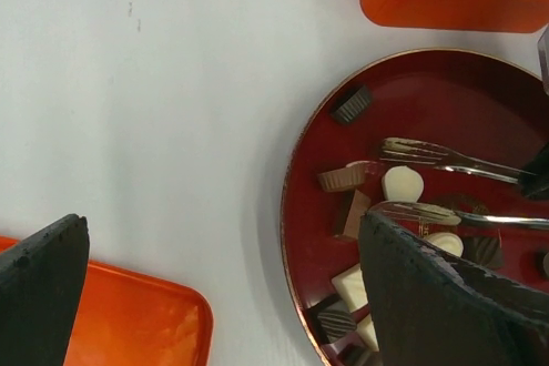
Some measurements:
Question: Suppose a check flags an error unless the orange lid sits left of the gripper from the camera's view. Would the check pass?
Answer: yes

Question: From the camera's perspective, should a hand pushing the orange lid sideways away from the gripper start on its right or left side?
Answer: right

